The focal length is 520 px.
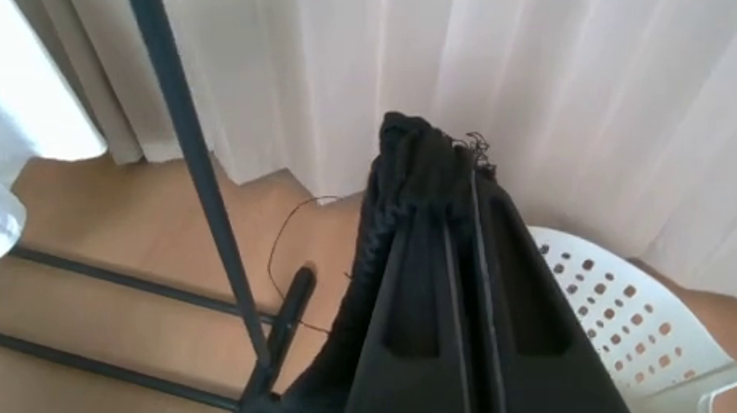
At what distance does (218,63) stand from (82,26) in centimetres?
22.2

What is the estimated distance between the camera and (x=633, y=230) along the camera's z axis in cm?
98.3

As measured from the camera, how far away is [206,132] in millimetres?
1100

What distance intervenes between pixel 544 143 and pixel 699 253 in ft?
1.38

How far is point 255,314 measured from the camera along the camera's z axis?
2.478 ft

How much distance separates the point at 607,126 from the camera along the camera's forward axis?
810mm

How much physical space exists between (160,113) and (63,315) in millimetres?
414

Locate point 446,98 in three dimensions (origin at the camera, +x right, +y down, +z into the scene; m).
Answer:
(0.126, -0.172, 0.833)

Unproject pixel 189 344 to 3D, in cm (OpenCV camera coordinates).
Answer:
(-31.5, 24.6, 95.9)

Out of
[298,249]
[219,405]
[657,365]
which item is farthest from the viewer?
[298,249]

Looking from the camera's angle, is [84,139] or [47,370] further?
[47,370]

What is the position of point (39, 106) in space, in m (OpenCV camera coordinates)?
(-0.417, -0.127, 0.709)

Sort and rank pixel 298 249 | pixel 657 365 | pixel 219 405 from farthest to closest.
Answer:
pixel 298 249, pixel 219 405, pixel 657 365

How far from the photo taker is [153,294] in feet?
3.35

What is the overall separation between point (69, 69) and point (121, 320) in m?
0.46

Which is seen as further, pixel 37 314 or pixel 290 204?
pixel 290 204

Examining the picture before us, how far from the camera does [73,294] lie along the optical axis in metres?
1.02

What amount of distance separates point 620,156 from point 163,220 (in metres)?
0.89

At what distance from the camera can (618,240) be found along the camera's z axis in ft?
3.33

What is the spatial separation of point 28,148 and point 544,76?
73.6cm

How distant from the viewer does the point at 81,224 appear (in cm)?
111.1

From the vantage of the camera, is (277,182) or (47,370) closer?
(47,370)

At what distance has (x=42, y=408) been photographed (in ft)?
2.91
